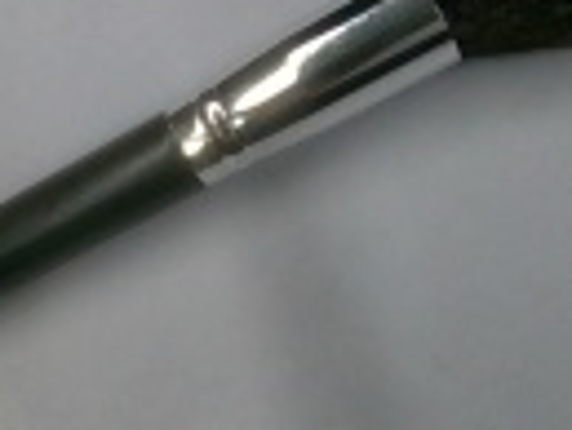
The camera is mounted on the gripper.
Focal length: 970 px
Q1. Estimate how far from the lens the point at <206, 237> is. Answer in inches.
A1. Around 7.5 inches

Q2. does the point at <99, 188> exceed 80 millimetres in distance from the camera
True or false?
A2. True

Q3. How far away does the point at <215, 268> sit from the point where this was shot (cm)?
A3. Around 18.9 centimetres

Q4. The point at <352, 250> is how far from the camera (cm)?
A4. Around 18.5 centimetres

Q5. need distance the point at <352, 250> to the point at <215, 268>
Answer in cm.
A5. Around 2.7 centimetres

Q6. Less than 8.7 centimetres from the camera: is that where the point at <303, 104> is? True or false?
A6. False

